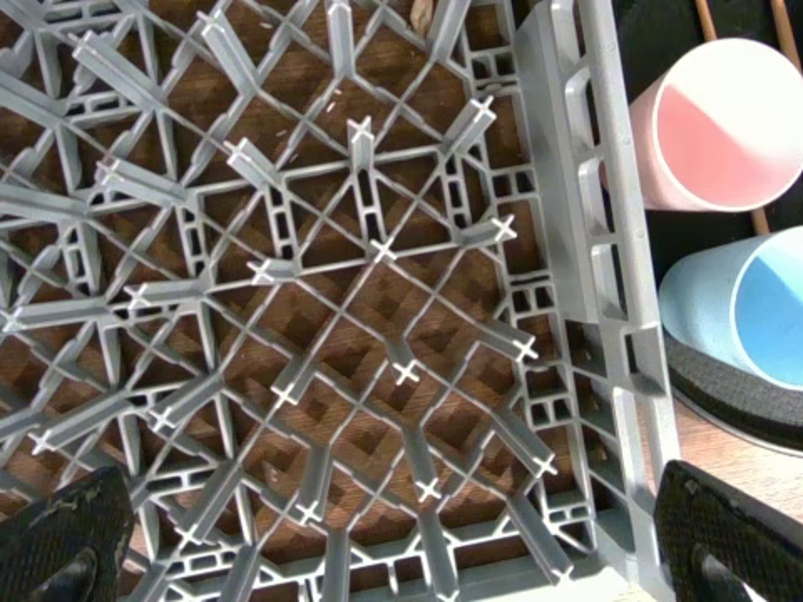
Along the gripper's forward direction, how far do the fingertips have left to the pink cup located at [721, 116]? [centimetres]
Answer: About 20.6 cm.
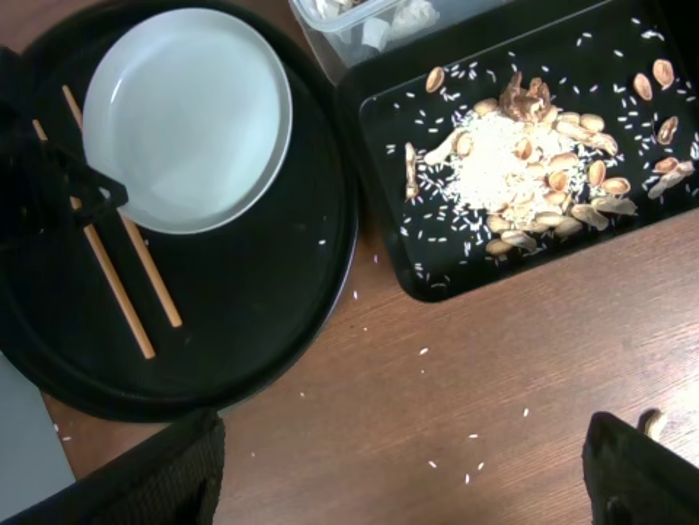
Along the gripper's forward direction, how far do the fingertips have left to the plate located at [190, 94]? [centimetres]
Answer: About 35.9 cm.
